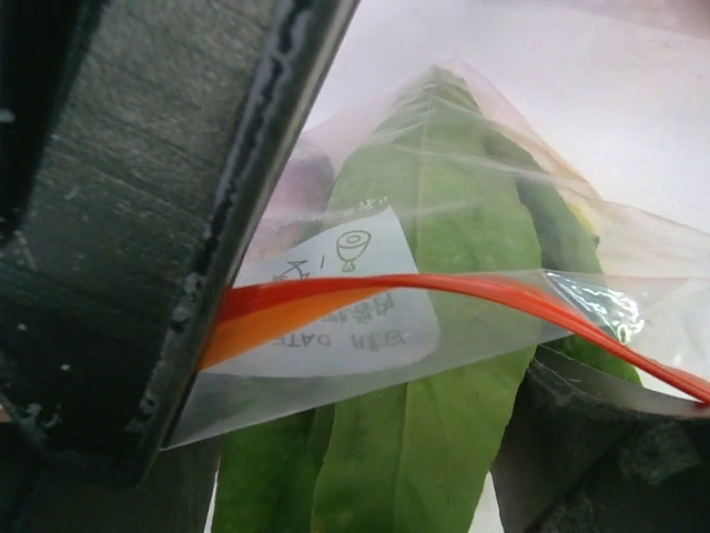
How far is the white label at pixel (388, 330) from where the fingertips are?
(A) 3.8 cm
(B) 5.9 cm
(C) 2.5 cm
(B)
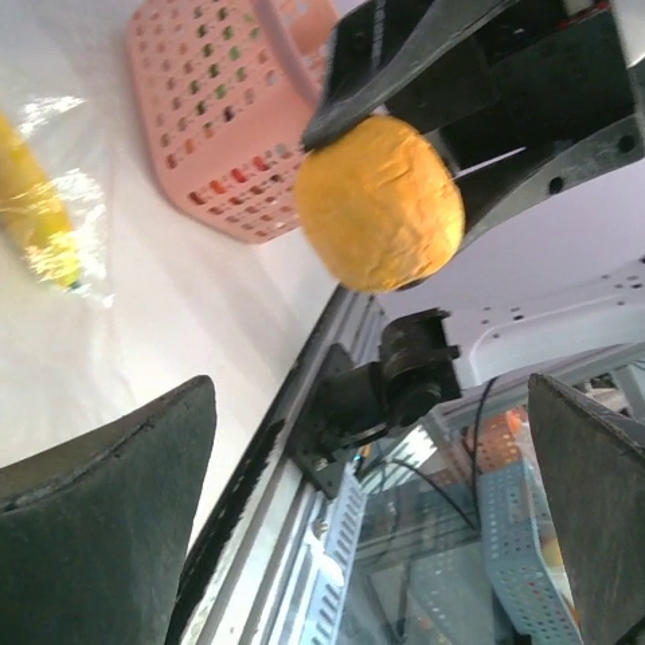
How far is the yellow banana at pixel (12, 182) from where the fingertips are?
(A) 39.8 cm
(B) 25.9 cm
(B)
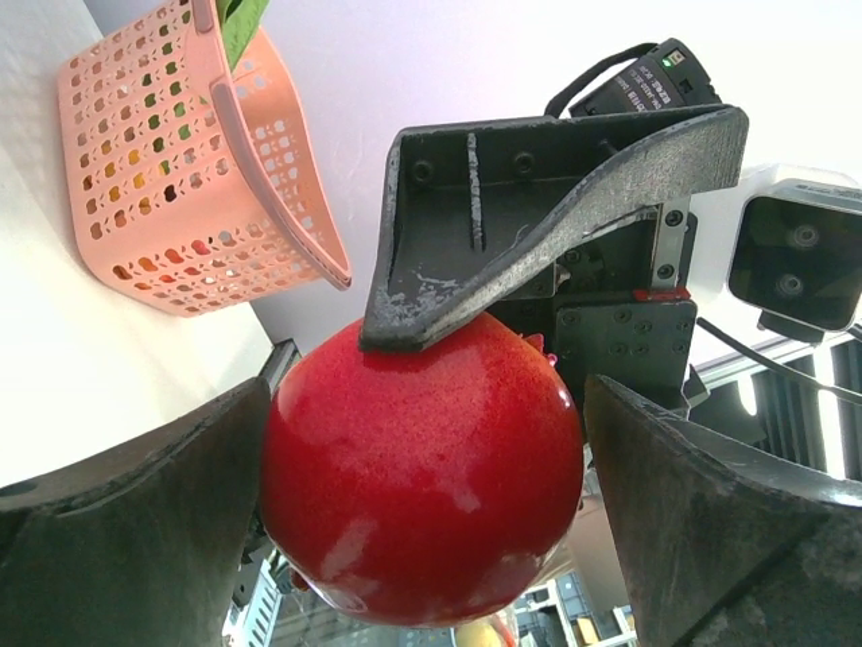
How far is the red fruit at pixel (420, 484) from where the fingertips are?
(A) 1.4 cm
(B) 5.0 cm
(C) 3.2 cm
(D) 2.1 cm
(B)
